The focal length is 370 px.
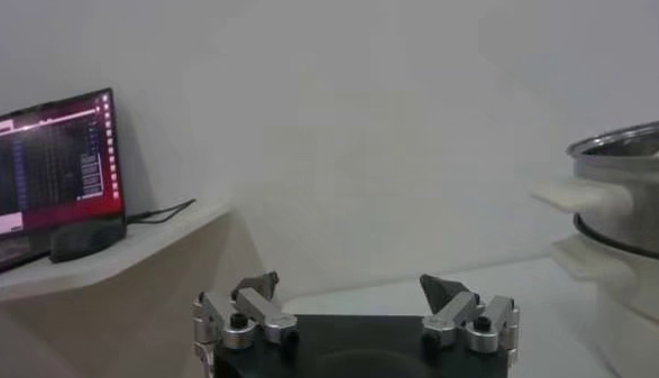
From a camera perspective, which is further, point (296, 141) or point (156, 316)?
point (156, 316)

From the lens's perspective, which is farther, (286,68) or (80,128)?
(80,128)

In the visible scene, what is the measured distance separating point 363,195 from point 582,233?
36.9 cm

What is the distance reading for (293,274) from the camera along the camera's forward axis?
0.683m

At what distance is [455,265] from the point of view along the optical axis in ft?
2.033

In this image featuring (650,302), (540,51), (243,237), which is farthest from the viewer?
(243,237)

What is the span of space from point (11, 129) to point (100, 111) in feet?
0.714

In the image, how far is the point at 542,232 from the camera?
59.5 cm

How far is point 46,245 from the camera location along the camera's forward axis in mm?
557

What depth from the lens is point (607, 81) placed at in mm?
561

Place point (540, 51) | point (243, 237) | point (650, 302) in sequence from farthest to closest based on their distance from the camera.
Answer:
point (243, 237)
point (540, 51)
point (650, 302)

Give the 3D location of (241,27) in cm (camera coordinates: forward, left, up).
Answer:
(65.2, 15.3, 28.2)

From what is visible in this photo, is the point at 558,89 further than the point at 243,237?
No

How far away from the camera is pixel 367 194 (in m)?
0.640

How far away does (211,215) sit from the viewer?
608 millimetres

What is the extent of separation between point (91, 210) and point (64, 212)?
0.064 meters

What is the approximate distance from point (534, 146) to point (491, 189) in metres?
0.095

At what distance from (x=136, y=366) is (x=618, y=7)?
3.552 feet

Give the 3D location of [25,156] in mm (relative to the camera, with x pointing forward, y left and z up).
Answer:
(748, 612, 65)

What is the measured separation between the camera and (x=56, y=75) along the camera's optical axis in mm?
739

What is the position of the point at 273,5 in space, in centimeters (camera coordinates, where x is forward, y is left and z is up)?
(63.6, 9.6, 31.4)

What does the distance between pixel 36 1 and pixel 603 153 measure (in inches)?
38.37

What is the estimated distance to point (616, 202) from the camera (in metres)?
0.253
